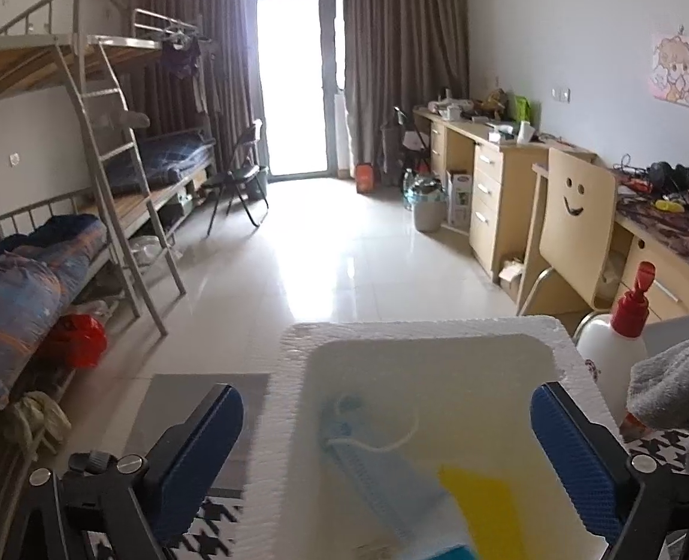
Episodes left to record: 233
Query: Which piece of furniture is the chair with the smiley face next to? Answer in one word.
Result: Desk
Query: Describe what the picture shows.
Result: A gripper is held over a white foam box containing a blue face mask and a yellow item, in a room with bunk beds, desks and chairs.
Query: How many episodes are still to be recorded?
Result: 233 episodes
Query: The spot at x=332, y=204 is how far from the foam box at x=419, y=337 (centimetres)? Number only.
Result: 289
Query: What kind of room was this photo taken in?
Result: It is a dormitory-style bedroom with a shiny tiled floor.
